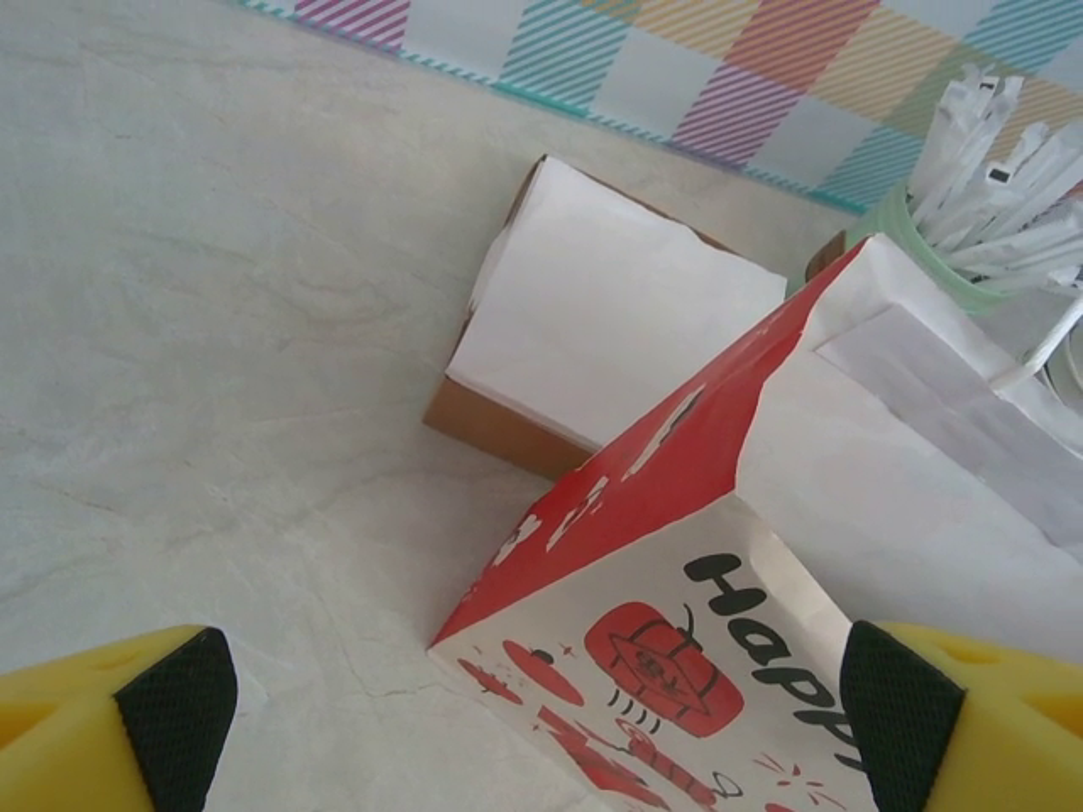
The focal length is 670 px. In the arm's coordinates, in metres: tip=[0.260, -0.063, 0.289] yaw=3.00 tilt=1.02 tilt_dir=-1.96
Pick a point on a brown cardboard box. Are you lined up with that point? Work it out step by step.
Brown cardboard box: pixel (461, 413)
Where the gripper would land if lowered vertically: (324, 748)
Offset right in the image ≈ 0.048 m
Offset up in the image ≈ 0.173 m
Image right, in the arm's axes = (cos(yaw), sin(yaw)) = (cos(3.00), sin(3.00)) = (-0.990, 0.141)
Image up, in the arm's axes = (-sin(yaw), cos(yaw)) = (-0.141, -0.990)
Move = offset right · image right + offset up · image up = 0.048 · (-0.990, 0.141) + 0.173 · (-0.141, -0.990) = (-0.072, -0.165) m
New position = tip + move = (0.260, -0.063) + (-0.072, -0.165) = (0.188, -0.228) m
Length of the move = √((-0.072)² + (-0.165)²) = 0.180 m
Lined up (within 0.02 m)? 0.180 ≥ 0.02, so no
